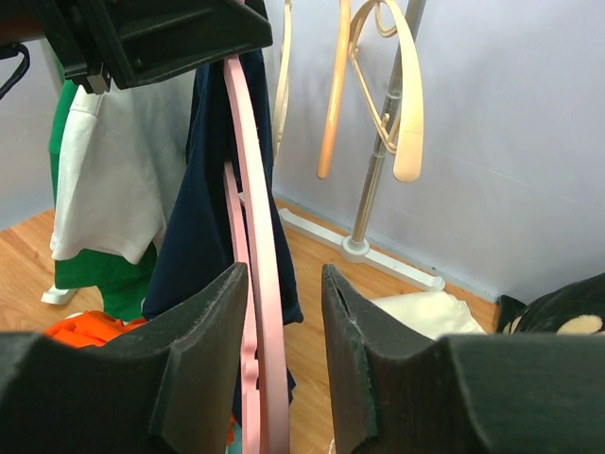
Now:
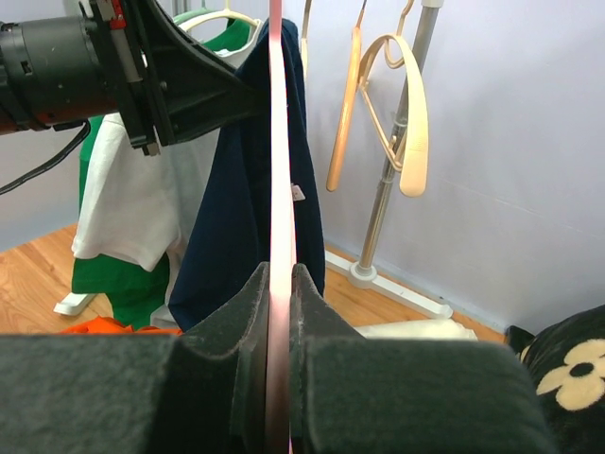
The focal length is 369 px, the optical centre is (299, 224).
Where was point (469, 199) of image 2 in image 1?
[463, 170]
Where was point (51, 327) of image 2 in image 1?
[41, 318]
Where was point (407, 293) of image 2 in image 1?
[400, 266]
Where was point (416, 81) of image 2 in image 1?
[410, 54]
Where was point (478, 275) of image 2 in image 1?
[471, 246]
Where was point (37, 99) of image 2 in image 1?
moved
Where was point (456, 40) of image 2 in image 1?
[451, 0]
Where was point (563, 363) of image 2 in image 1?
hidden
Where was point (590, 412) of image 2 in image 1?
hidden
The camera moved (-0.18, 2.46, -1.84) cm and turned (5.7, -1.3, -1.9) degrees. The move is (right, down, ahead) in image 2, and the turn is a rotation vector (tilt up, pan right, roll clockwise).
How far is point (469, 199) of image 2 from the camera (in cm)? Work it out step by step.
In image 1: (463, 170)
Lens distortion: small
Without the rotation = (463, 170) rotated by (-5.7, 1.3, 1.9) degrees = (473, 212)
Parallax in y = 212 − 199 = 13 px
Pixels from centre = 212 − 224 = -12 px
Depth = (focal length × move down − pixels from centre × move ahead) ÷ parallax = (369 × 2.46 − (-12) × (-1.84)) ÷ 13 = (907.74 − 22.08) ÷ 13 = 885.66 ÷ 13 = 68.1 cm
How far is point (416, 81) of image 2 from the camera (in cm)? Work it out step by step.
In image 1: (410, 54)
Lens distortion: small
Without the rotation = (410, 54) rotated by (-5.7, 1.3, 1.9) degrees = (419, 99)
Parallax in y = 99 − 81 = 18 px
Pixels from centre = 99 − 224 = -125 px
Depth = (focal length × move down − pixels from centre × move ahead) ÷ parallax = (369 × 2.46 − (-125) × (-1.84)) ÷ 18 = (907.74 − 230) ÷ 18 = 677.74 ÷ 18 = 37.7 cm
